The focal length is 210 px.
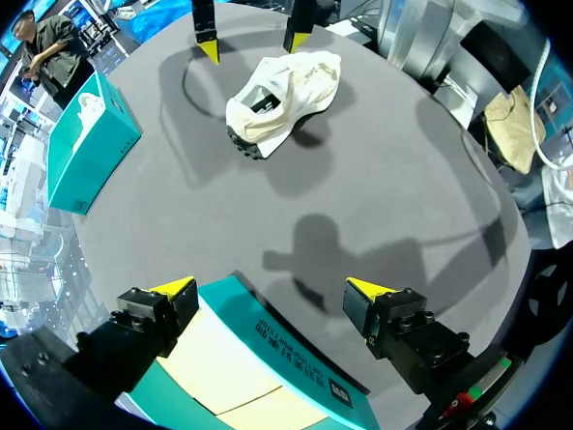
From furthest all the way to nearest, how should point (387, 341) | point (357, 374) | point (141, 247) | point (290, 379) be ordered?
point (141, 247) > point (357, 374) > point (290, 379) > point (387, 341)

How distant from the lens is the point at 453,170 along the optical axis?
326 mm

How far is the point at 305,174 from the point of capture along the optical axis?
346mm

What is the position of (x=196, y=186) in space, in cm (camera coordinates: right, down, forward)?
(-16.9, -5.2, 35.6)

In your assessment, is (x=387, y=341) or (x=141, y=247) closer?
(x=387, y=341)

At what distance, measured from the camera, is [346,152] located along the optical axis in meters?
0.347

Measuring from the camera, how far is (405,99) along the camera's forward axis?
1.177ft

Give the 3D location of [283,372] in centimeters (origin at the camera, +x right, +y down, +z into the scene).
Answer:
(-0.2, 17.6, 17.9)

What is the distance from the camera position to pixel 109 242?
352 millimetres

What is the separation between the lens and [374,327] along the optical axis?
78mm

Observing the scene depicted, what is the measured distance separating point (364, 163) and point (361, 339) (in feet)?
1.030

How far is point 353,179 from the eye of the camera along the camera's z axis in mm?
339

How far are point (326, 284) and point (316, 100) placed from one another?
32.2 centimetres

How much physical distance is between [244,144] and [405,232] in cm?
32.0

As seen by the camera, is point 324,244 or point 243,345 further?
point 324,244

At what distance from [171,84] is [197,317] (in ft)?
1.892

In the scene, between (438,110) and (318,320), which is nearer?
(318,320)

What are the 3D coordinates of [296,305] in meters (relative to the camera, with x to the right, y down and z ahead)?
(0.016, 0.149, 0.312)

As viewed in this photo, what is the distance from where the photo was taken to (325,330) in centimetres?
30.1

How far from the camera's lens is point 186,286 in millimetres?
91

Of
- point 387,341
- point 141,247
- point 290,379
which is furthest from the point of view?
point 141,247

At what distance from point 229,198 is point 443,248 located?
41.4 centimetres

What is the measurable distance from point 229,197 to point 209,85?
0.987 feet
